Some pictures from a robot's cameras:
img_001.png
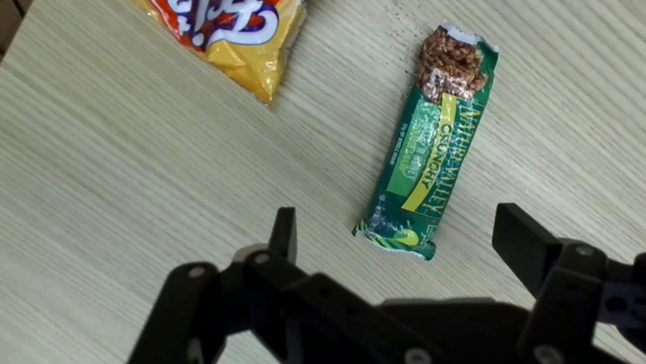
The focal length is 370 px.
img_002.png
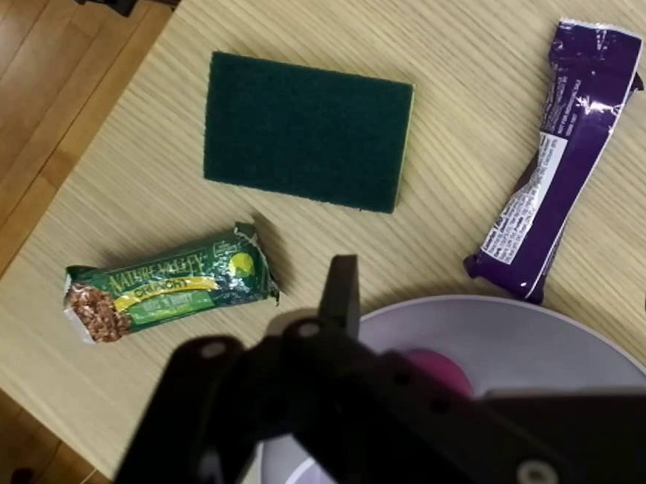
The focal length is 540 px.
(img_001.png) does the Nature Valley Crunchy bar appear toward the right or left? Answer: right
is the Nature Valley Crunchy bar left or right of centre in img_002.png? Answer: left
